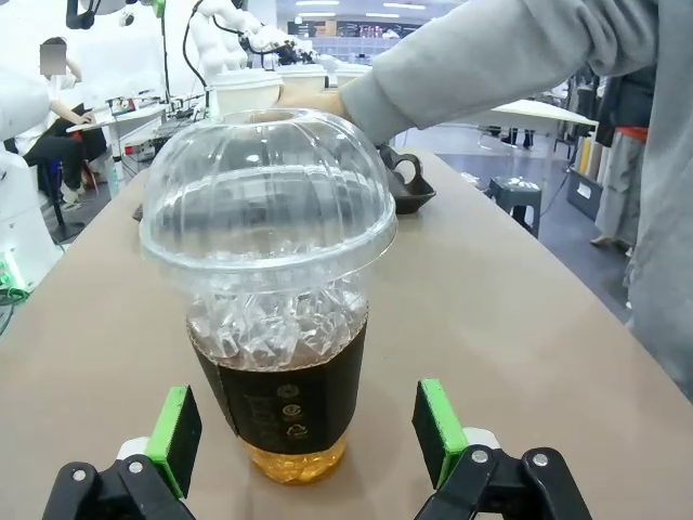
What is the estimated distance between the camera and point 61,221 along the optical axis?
2472 mm

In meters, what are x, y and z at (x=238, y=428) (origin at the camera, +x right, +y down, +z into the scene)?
(-0.048, 0.069, 0.159)

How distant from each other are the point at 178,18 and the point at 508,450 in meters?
2.60

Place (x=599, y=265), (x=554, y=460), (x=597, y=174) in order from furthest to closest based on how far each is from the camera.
(x=597, y=174)
(x=599, y=265)
(x=554, y=460)

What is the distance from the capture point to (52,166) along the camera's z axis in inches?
93.37

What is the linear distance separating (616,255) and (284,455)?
2814 millimetres

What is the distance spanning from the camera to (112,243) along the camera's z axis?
0.44m

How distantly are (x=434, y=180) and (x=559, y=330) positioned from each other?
381mm

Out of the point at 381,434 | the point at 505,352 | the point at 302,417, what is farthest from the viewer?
the point at 505,352

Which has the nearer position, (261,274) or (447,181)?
(261,274)

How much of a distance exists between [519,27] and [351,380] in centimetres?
31.2

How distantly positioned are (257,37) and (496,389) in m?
2.34

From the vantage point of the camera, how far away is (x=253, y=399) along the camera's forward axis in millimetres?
136

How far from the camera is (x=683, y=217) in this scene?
0.25 m

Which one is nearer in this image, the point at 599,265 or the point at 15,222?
the point at 15,222

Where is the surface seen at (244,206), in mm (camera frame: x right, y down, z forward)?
(-27, -17, 101)

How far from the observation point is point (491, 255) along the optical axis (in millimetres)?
401

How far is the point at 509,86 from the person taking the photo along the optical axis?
0.30 metres

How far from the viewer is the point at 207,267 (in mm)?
99

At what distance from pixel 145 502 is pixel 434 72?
350mm

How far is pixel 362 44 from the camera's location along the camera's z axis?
5.19 m

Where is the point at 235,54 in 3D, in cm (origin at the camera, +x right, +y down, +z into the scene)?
(-73.6, -142.2, 224.4)

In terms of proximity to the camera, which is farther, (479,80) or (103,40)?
(103,40)
